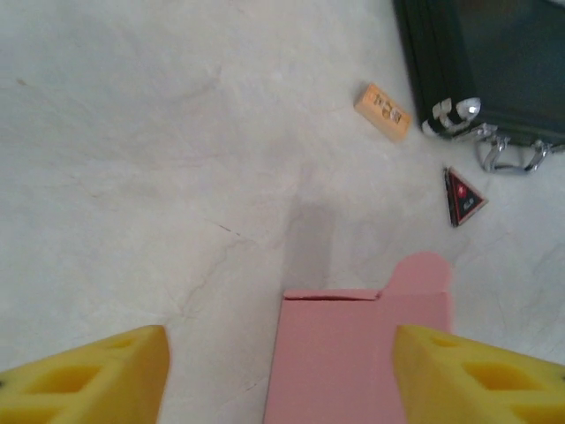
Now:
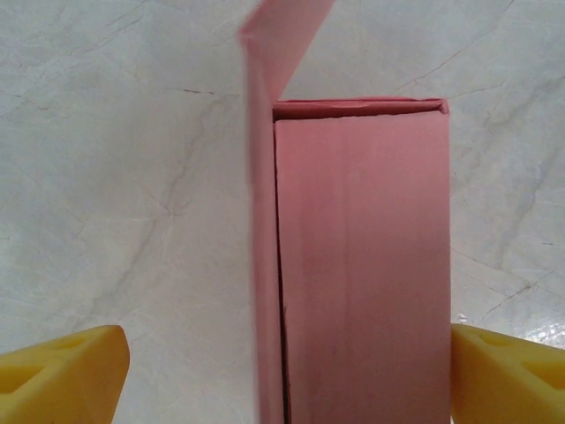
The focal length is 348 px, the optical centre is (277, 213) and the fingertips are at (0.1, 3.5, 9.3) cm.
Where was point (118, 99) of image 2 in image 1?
[167, 213]
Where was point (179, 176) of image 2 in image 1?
[199, 286]
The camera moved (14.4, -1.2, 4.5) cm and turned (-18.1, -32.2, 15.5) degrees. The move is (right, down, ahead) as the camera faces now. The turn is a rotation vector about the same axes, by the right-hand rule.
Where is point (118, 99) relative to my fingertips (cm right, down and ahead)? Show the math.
In image 1: (167, 213)
Lens distortion: small
With the camera's turn undone = (167, 213) rotated by (18.1, 32.2, -15.5) degrees = (355, 102)
Shift in x = 355 - 118 = 237 px
Pixels from centre = 355 - 277 = 78 px
Depth = (focal length × move right - pixels from centre × move ahead) / shift = (348 × 14.4 - 78 × 4.5) / 237 = (5011.2 - 351) / 237 = 4660.2 / 237 = 19.7 cm
Right of the camera = (x - centre x) × depth / focal length = (118 - 277) × 19.7 / 348 = -9.0 cm
Down from the camera = (y - centre y) × depth / focal length = (99 - 213) × 19.7 / 348 = -6.5 cm
Offset = (right, down, depth) - fingertips = (-9.0, -6.5, 19.7) - (0.1, 3.5, 9.3) = (-9.1, -10.0, 10.4) cm
Would closing now pinch that exact spot? no
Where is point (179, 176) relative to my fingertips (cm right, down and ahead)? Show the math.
In image 1: (199, 286)
Lens distortion: small
With the camera's turn undone = (199, 286) rotated by (18.1, 32.2, -15.5) degrees = (407, 165)
Shift in x = 407 - 179 = 228 px
Pixels from centre = 407 - 277 = 130 px
Depth = (focal length × move right - pixels from centre × move ahead) / shift = (348 × 14.4 - 130 × 4.5) / 228 = (5011.2 - 585) / 228 = 4426.2 / 228 = 19.4 cm
Right of the camera = (x - centre x) × depth / focal length = (179 - 277) × 19.4 / 348 = -5.5 cm
Down from the camera = (y - centre y) × depth / focal length = (176 - 213) × 19.4 / 348 = -2.1 cm
Offset = (right, down, depth) - fingertips = (-5.5, -2.1, 19.4) - (0.1, 3.5, 9.3) = (-5.6, -5.6, 10.1) cm
Would closing now pinch that exact spot? no
